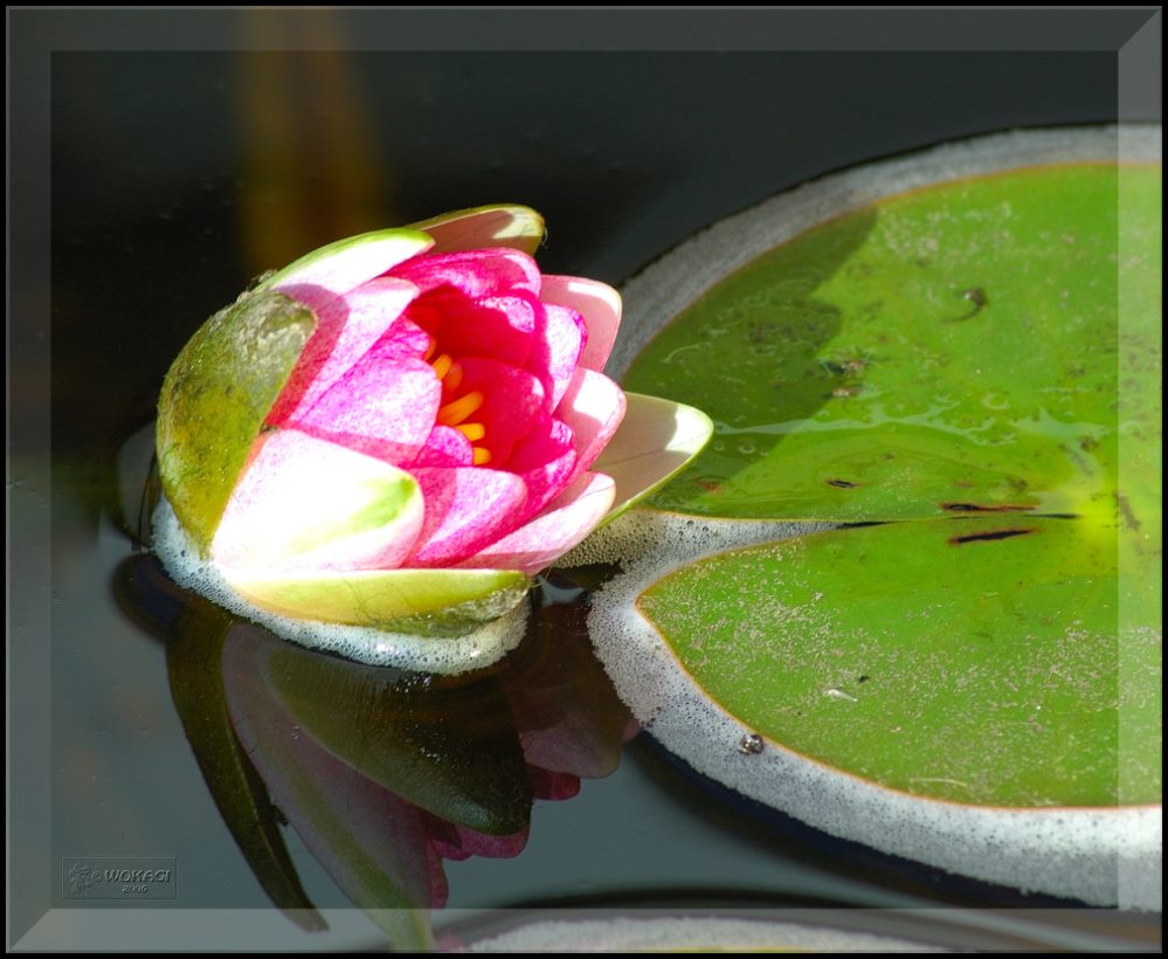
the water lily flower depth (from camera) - 24.8 cm.
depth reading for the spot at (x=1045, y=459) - 29.8 cm.
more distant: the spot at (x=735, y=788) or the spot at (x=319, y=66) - The spot at (x=319, y=66).
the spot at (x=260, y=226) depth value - 33.5 cm.
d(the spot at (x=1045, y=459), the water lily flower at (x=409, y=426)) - 12.1 cm.
